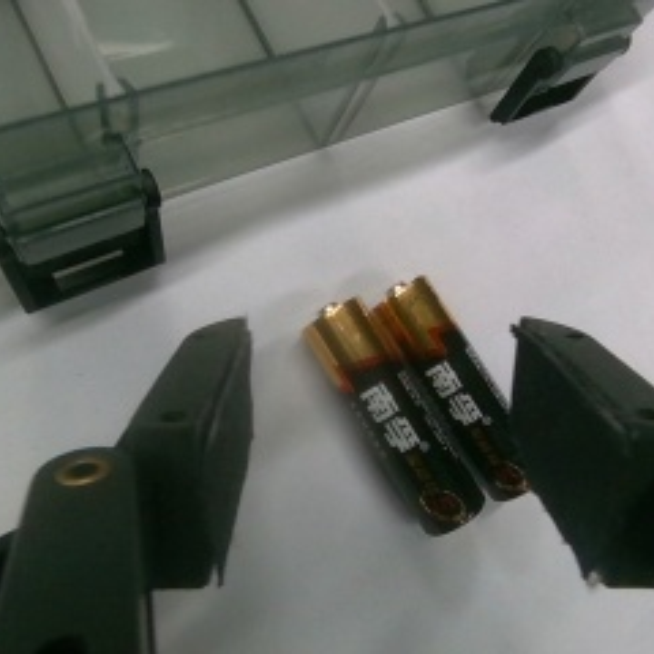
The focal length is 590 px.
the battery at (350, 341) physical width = 1.4 centimetres
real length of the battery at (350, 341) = 5.0 centimetres
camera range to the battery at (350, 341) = 11.8 centimetres
